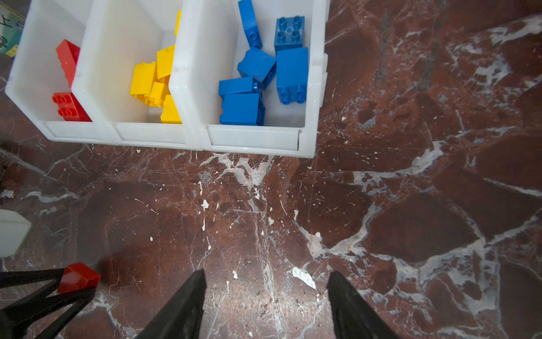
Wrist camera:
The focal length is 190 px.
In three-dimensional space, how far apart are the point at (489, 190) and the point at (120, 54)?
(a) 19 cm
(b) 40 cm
b
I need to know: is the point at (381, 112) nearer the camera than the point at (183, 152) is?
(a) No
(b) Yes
b
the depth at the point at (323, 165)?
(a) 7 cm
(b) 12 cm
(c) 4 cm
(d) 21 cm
d
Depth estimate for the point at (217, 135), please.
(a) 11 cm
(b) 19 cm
b
